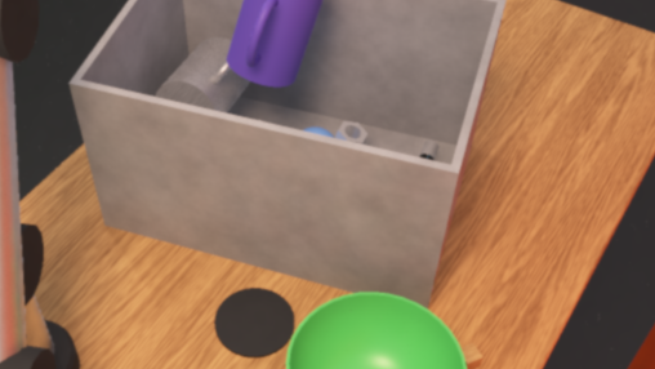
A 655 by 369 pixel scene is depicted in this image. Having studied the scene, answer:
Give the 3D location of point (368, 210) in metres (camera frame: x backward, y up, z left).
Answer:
(-0.837, -0.025, -0.039)

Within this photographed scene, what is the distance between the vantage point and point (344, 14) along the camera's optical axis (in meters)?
0.996

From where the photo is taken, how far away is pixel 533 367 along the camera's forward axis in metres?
0.892

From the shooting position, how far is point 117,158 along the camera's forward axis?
890 mm

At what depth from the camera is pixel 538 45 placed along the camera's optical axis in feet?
4.038

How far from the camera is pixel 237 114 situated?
3.666ft

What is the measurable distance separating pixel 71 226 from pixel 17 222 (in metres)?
0.335

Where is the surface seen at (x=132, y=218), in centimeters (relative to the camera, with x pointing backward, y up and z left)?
(-96.4, -3.8, 22.1)

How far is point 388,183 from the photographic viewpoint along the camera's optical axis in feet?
2.627

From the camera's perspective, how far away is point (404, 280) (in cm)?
90.0

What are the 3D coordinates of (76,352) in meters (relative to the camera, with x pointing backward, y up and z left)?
(-0.852, -0.170, 0.253)

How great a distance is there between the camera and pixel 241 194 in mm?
874

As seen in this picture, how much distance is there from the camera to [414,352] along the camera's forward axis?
2.853 feet
